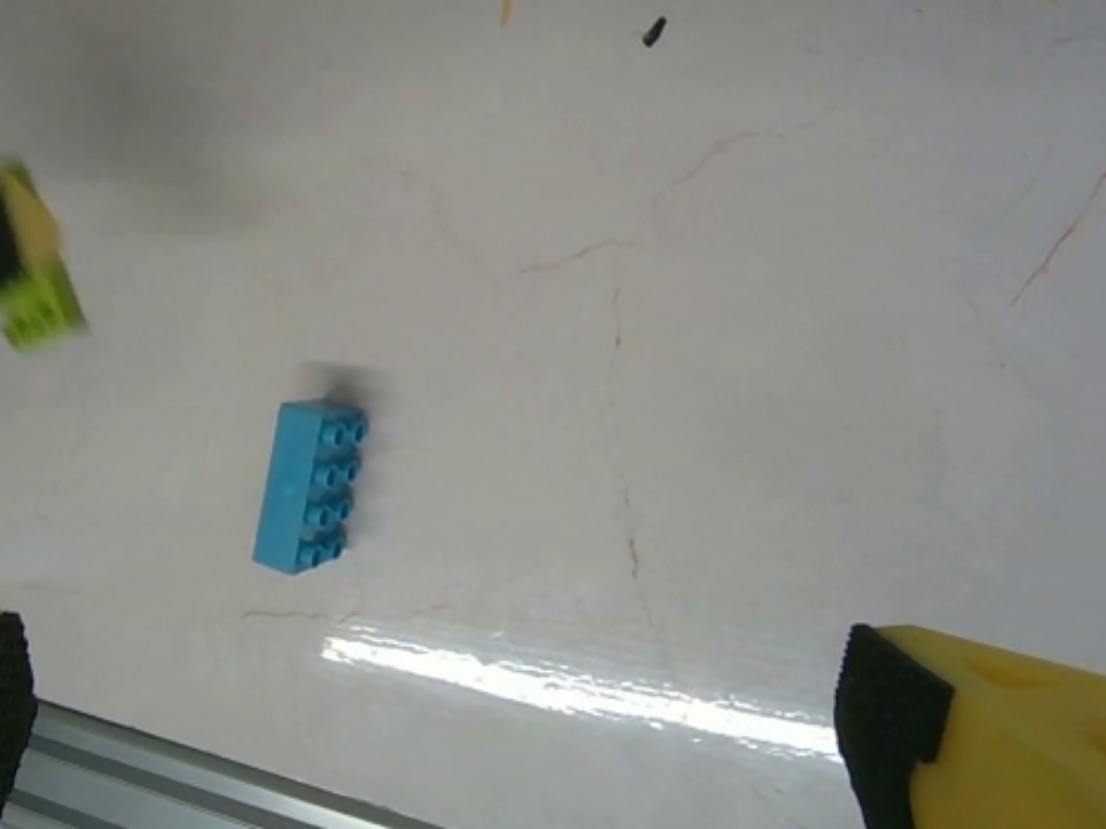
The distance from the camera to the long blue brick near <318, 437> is 35.2 cm.
